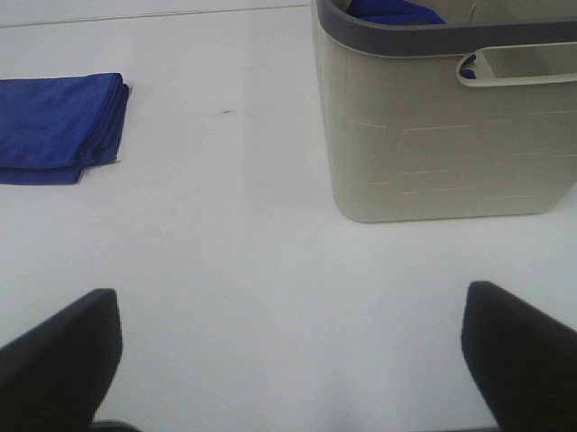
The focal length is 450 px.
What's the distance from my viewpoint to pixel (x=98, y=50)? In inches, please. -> 24.9
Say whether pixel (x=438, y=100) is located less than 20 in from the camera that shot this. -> yes
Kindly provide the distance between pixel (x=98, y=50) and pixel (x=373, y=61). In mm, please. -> 490
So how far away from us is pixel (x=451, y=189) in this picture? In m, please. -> 0.391
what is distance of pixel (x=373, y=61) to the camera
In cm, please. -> 27.9
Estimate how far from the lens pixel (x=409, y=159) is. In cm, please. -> 35.4
